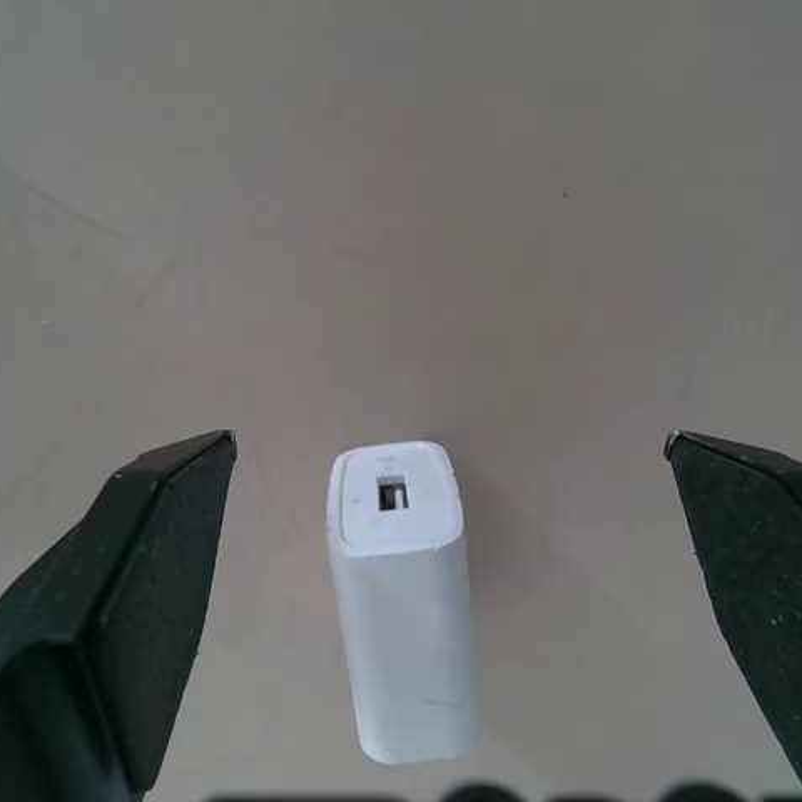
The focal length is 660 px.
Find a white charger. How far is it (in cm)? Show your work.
Position in the image: (403, 619)
Opposite edges: (387, 445), (418, 763)
Apparent span = sqrt((418 - 387)**2 + (763 - 445)**2) = 320 px
Real span ~ 5.7 cm
Depth = focal length * real span / apparent span = 660 * 5.7 / 320 = 11.8 cm
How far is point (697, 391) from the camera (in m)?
0.135
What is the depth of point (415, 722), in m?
0.115
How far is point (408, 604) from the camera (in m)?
0.106
